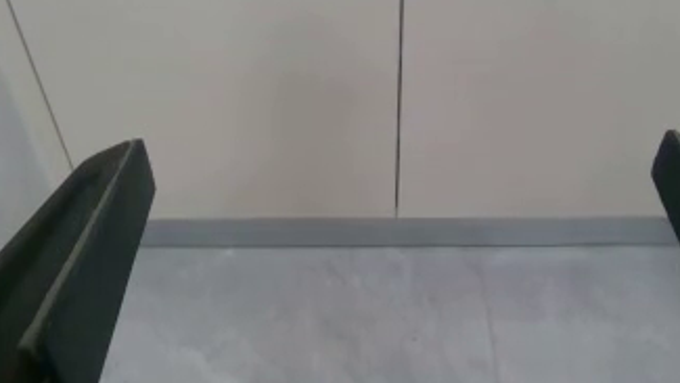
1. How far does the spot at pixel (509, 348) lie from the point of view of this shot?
89.7 centimeters
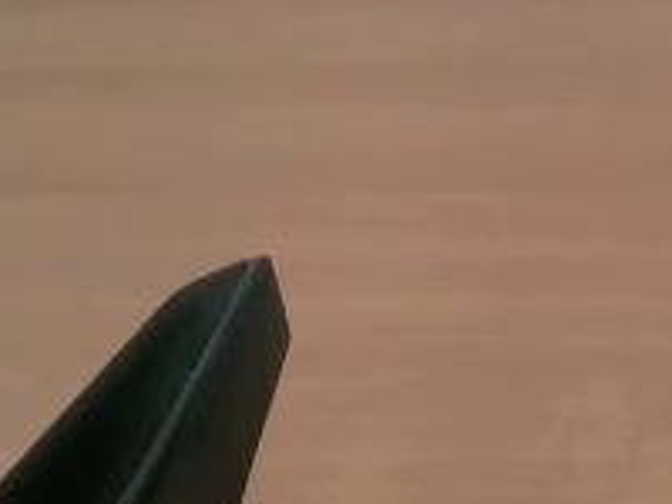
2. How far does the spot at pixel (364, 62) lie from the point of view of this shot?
66.4 centimeters
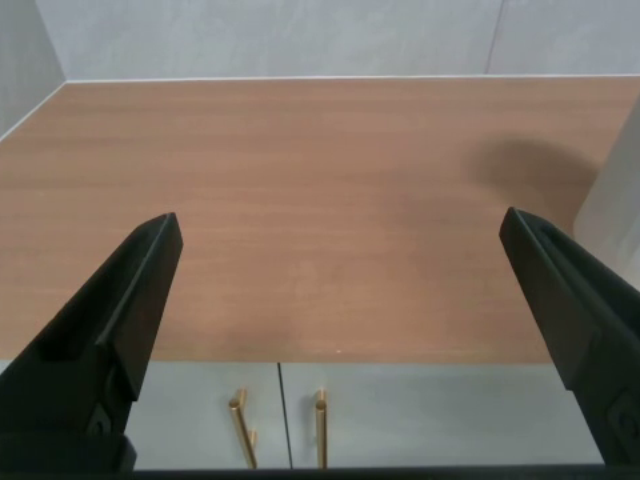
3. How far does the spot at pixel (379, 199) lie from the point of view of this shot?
51.2 centimeters
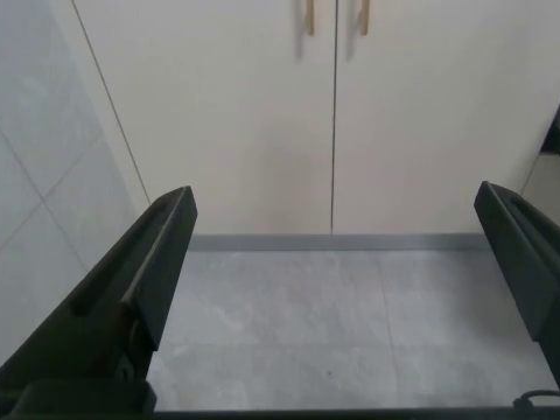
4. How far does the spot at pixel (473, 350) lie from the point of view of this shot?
77.2 centimeters
